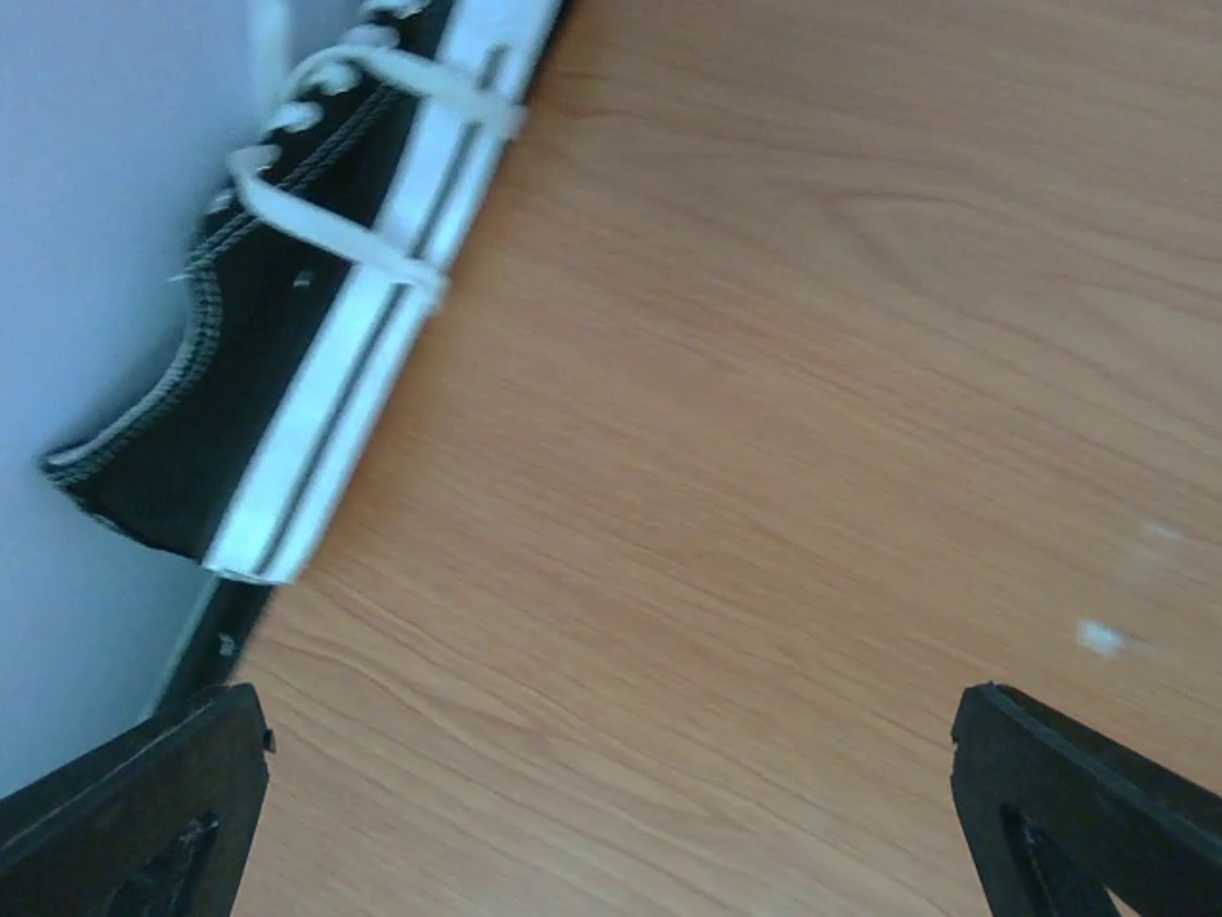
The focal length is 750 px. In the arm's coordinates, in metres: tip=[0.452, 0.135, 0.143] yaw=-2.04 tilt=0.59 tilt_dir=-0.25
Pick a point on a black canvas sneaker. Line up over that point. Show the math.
Black canvas sneaker: at (319, 258)
Where the gripper would land: (671, 640)
Offset right in the picture ≈ -0.096 m
Offset up in the picture ≈ 0.108 m
Picture right, in the arm's axes = (cos(yaw), sin(yaw)) = (cos(-2.04), sin(-2.04)) = (-0.452, -0.892)
Picture up, in the arm's axes = (-sin(yaw), cos(yaw)) = (0.892, -0.452)
Move = offset right × picture right + offset up × picture up = -0.096 × (-0.452, -0.892) + 0.108 × (0.892, -0.452) = (0.140, 0.037) m
New position = tip + move = (0.452, 0.135) + (0.140, 0.037) = (0.592, 0.172) m
Length of the move = √(0.140² + 0.037²) = 0.145 m
Lined up to begin with (within 0.02 m)? 0.145 ≥ 0.02, so no
